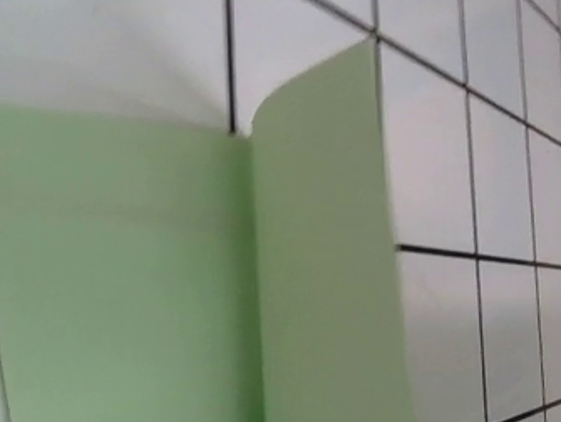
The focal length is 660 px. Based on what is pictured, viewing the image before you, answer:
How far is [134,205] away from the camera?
198 mm

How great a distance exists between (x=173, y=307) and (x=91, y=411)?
0.135 feet

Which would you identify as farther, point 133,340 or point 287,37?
point 287,37

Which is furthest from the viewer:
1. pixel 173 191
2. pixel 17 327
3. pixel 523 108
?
pixel 523 108

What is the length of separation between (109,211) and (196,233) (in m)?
0.033

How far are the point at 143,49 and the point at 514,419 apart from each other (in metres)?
0.321

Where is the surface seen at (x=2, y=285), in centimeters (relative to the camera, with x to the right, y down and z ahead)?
(-6.8, 1.8, 16.3)

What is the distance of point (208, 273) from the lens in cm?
21.6

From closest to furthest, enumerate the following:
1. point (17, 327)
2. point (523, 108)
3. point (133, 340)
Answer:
1. point (17, 327)
2. point (133, 340)
3. point (523, 108)

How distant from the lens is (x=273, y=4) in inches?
10.36

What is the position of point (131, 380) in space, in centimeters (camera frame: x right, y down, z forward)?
(-4.3, 4.9, 18.7)

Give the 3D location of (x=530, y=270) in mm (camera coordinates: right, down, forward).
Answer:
(171, 41, 445)

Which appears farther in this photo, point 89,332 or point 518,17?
point 518,17

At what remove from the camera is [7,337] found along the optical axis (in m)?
0.162

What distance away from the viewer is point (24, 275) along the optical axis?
0.168m

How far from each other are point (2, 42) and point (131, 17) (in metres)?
0.045

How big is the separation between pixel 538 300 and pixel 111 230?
353mm

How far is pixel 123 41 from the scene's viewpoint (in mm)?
204

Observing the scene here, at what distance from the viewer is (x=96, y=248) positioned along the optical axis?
0.185 m

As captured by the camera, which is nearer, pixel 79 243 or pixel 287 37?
pixel 79 243

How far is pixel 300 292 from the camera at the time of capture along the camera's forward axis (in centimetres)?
20.0

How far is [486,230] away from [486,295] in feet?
0.131

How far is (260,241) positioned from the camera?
0.732 ft
